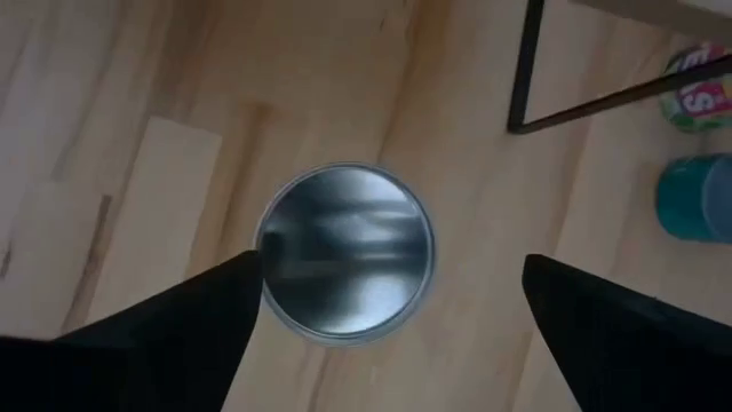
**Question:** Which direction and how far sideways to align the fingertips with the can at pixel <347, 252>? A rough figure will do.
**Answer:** left 2cm

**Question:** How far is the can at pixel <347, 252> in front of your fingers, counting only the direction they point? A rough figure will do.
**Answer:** roughly 2cm

